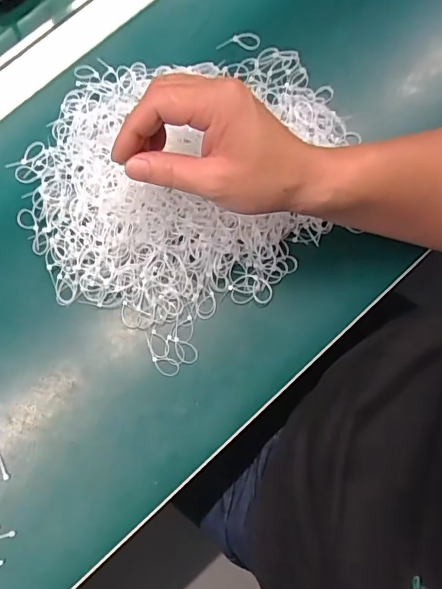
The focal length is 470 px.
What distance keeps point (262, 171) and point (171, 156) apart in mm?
59

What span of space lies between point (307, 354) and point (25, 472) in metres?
0.24

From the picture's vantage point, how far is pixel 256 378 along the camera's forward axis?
383 millimetres

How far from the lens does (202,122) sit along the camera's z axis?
29.7cm

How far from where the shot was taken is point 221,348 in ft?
1.26

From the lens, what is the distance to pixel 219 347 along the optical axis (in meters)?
0.38

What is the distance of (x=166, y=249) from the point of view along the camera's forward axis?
1.255 ft

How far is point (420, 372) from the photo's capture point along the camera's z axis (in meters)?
0.35

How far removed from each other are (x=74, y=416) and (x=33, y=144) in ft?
0.78

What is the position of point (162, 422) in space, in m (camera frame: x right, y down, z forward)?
(-0.047, 0.102, 0.363)

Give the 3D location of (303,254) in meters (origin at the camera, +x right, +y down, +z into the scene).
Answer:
(0.067, -0.032, 0.413)

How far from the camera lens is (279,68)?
448 millimetres

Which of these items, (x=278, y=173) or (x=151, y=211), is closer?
(x=278, y=173)

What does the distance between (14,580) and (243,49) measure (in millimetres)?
485

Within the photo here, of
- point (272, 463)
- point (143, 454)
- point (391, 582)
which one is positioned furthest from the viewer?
point (272, 463)

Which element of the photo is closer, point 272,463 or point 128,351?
point 128,351

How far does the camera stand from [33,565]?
0.32m

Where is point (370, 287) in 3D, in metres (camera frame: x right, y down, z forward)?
(0.123, -0.004, 0.419)

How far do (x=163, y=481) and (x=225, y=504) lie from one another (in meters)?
0.18

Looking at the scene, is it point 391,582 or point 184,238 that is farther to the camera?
point 184,238

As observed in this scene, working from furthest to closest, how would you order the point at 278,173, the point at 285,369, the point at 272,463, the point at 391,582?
the point at 272,463
the point at 285,369
the point at 278,173
the point at 391,582

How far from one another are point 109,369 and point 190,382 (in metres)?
0.07

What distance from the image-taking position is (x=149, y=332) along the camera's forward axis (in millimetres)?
378
